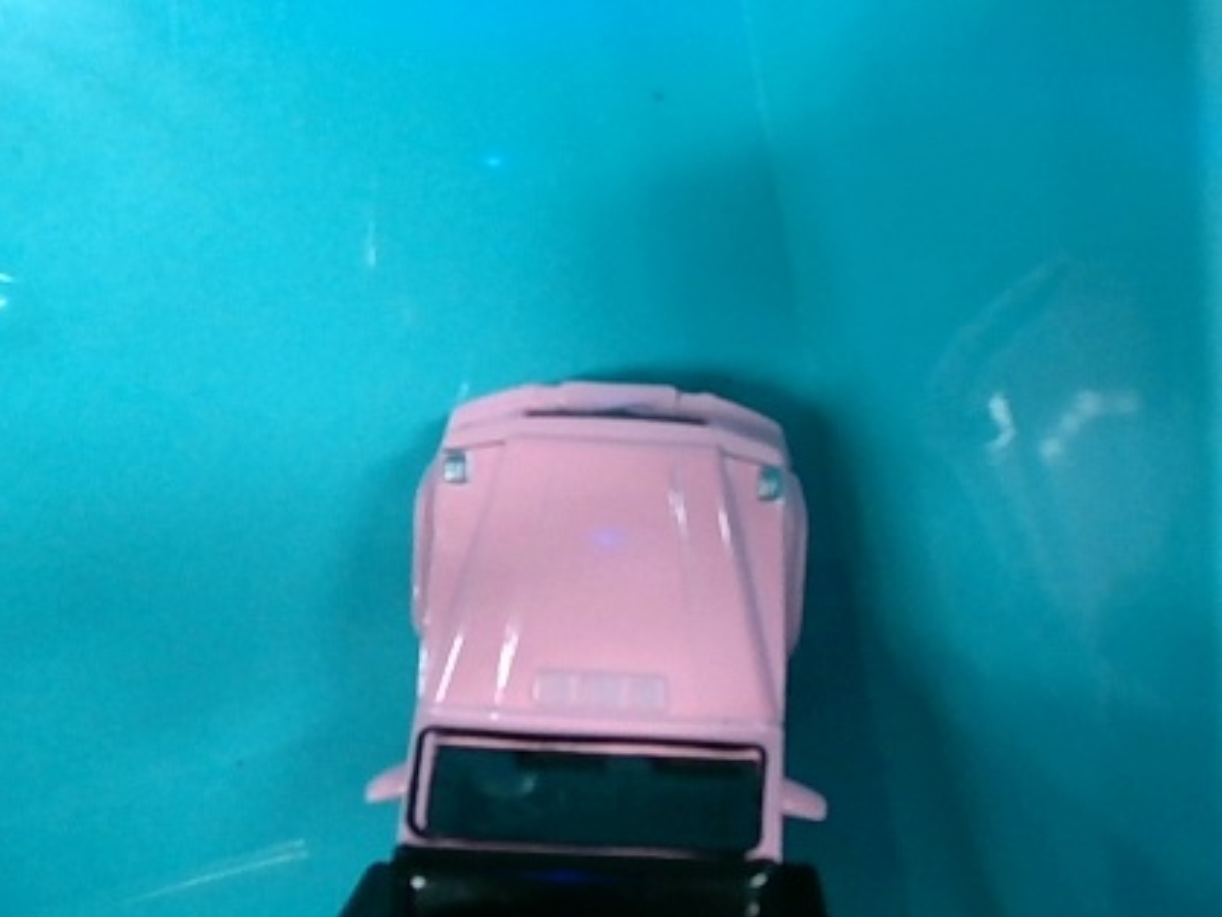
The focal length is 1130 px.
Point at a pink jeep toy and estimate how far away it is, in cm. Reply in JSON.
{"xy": [609, 569], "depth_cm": 13.0}
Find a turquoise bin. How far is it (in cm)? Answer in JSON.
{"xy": [292, 132], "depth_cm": 14.3}
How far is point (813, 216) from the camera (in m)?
0.146
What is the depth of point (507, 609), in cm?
12.8
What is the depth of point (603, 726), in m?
0.126
